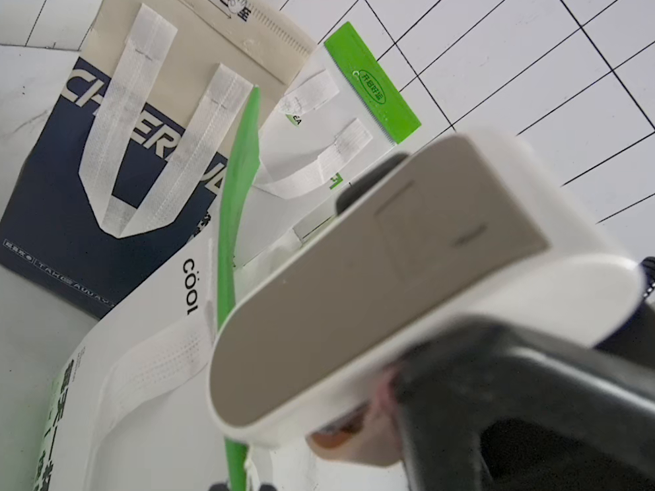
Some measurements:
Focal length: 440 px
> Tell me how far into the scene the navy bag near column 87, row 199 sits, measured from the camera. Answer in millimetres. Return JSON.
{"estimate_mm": 282}
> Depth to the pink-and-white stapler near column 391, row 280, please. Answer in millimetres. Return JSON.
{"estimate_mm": 67}
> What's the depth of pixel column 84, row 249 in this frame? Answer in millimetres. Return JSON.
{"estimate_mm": 306}
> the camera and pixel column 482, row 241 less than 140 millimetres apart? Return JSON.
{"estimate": true}
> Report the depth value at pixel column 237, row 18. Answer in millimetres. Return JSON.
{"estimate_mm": 255}
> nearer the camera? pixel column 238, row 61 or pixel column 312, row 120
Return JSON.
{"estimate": "pixel column 238, row 61"}
